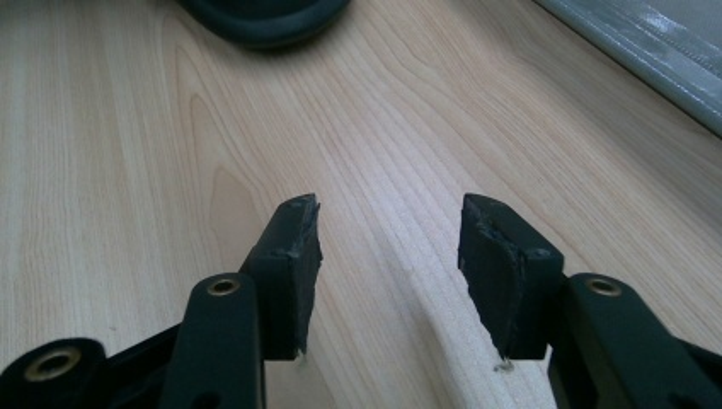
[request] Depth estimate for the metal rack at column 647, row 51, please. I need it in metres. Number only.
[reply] 0.195
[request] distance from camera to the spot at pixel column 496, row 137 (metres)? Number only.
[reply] 0.185
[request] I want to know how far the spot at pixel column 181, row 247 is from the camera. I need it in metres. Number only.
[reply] 0.172
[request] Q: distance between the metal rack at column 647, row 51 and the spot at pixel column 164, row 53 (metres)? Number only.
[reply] 0.284
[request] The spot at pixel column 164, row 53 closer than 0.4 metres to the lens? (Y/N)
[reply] Y.
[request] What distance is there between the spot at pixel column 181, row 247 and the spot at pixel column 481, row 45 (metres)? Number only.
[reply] 0.197
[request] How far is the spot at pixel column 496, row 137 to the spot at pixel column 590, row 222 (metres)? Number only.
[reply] 0.058
